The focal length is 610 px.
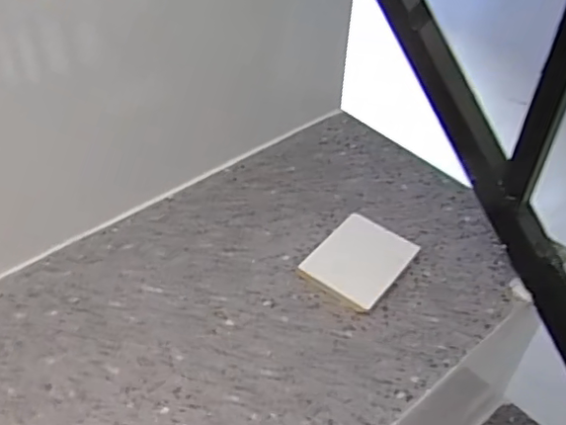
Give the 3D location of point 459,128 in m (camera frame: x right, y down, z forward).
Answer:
(0.134, -0.063, 0.466)

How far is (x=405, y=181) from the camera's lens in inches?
22.83

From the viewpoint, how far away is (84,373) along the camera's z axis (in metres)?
0.414

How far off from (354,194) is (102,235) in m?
0.226

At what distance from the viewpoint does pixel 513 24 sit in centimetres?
56.6

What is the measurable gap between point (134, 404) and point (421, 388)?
19.2 centimetres

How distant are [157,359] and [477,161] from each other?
0.903 ft

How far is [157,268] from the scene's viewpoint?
1.590 feet

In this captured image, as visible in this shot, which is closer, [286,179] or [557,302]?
[557,302]

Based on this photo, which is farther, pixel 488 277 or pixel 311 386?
pixel 488 277

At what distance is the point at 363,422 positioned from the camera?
400 mm

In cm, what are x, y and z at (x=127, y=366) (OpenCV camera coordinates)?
(-10.7, 10.6, 42.0)

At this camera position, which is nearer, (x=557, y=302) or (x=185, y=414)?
(x=185, y=414)

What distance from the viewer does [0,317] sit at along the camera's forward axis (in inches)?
17.29

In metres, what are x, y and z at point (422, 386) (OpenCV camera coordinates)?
(0.095, 0.119, 0.420)

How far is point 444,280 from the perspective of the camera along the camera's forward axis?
494 millimetres

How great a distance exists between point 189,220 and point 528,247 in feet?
0.893

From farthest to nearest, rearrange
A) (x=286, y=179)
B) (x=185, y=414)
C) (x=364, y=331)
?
1. (x=286, y=179)
2. (x=364, y=331)
3. (x=185, y=414)

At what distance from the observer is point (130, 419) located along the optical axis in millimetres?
392

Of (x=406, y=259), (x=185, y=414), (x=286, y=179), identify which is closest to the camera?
(x=185, y=414)

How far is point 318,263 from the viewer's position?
49.3 centimetres

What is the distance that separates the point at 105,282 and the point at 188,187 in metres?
0.125

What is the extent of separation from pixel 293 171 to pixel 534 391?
1.184 ft
